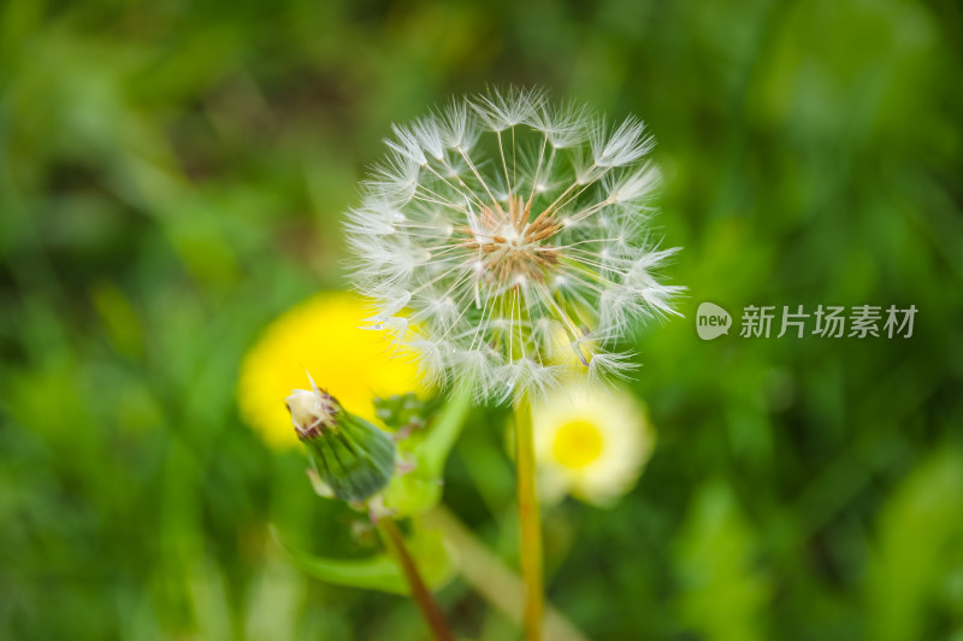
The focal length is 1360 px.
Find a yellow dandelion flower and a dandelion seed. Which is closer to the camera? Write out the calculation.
Yellow dandelion flower: pixel (326, 362), depth ≈ 27.2 cm
Dandelion seed: pixel (510, 241), depth ≈ 17.1 cm
Depths: 17.1 < 27.2
Closer: dandelion seed
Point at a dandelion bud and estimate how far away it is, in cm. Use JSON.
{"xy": [342, 445], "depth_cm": 17.1}
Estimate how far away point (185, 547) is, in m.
0.28
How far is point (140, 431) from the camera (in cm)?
30.9
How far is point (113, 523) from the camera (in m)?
0.29
